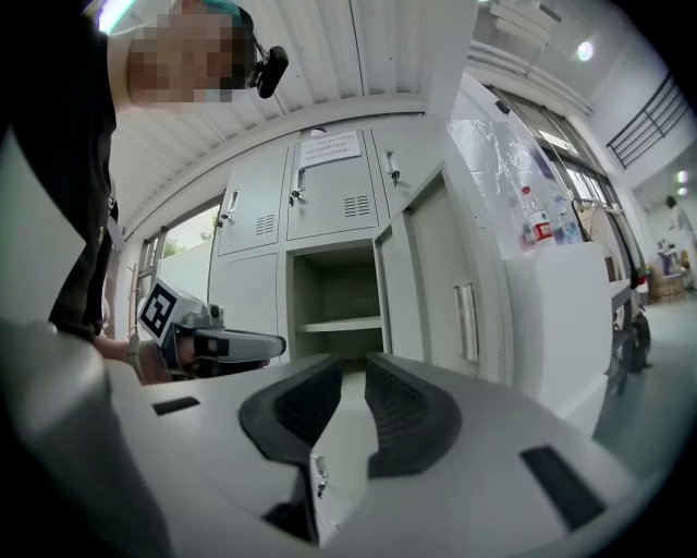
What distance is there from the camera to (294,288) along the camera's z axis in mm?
457

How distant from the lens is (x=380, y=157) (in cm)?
45.7

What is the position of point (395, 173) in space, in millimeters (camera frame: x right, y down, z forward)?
(118, -273, 395)

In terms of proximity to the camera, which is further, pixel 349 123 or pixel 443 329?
pixel 349 123

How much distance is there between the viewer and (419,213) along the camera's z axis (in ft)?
0.816

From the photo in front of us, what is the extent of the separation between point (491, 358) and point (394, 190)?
443mm

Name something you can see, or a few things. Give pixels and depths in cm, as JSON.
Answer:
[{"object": "door", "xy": [436, 277], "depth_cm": 22.5}]

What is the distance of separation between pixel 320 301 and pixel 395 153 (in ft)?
2.205

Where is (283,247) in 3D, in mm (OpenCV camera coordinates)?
(-194, -78, 445)

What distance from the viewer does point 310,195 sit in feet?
1.528

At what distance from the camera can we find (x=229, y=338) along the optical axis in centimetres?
14.1

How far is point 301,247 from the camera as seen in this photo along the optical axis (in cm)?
43.6

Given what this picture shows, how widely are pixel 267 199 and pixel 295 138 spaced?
4.030 ft

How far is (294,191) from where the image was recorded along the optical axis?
1.457 ft

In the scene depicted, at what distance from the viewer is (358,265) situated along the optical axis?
79.1cm

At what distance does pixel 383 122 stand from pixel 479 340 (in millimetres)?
745

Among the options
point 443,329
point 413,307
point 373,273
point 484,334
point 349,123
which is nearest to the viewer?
point 484,334

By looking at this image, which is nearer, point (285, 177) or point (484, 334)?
point (484, 334)
